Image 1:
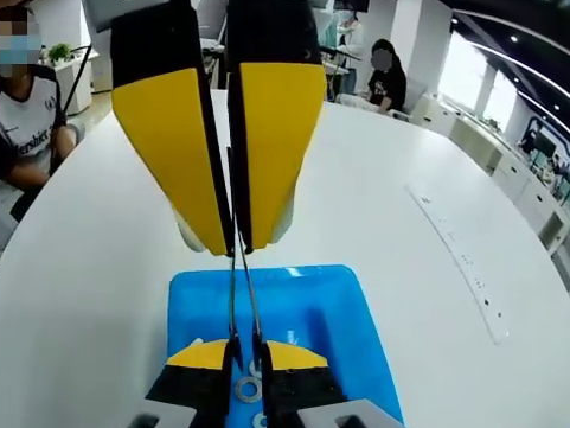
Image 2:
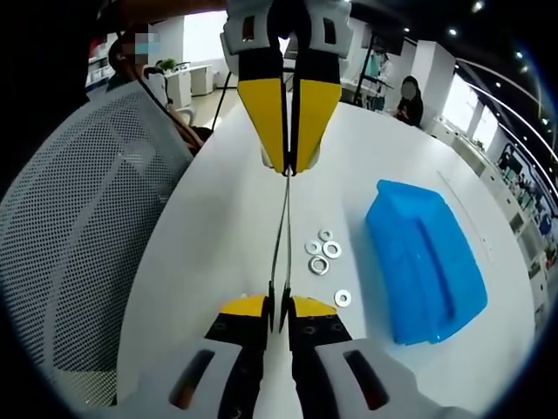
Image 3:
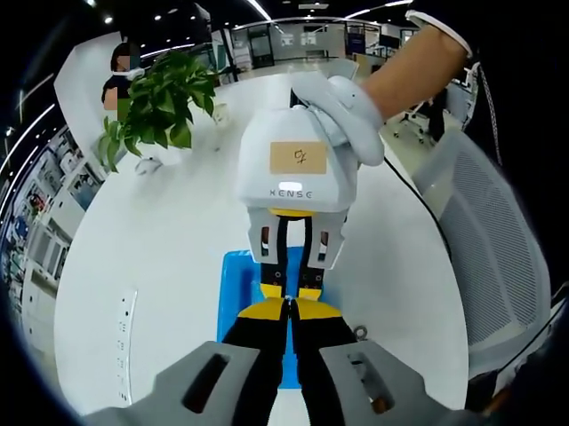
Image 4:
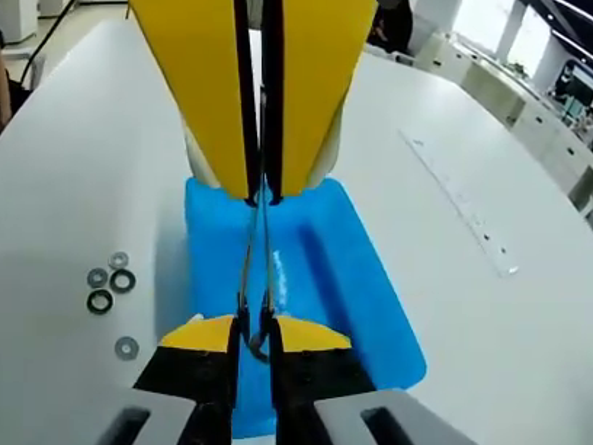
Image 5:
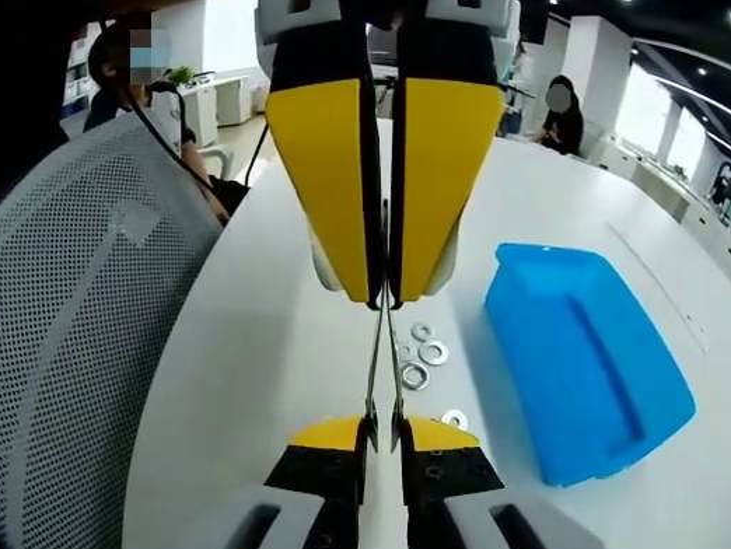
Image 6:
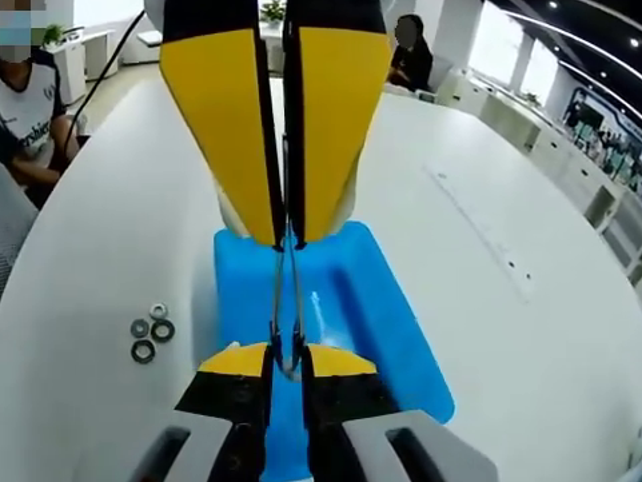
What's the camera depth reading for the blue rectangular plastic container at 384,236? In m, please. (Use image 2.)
around 0.164 m

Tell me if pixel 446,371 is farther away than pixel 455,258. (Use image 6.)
no

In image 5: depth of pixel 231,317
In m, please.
around 0.197 m

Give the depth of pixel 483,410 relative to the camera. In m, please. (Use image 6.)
around 0.182 m

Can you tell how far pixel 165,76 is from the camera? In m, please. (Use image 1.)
around 0.045 m

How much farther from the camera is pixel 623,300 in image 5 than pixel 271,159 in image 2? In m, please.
0.089 m

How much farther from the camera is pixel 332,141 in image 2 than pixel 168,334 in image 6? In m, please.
0.165 m

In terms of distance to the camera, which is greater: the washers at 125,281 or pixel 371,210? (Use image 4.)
pixel 371,210

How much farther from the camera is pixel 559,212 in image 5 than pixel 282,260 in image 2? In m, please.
0.220 m

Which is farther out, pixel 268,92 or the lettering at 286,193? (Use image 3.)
pixel 268,92

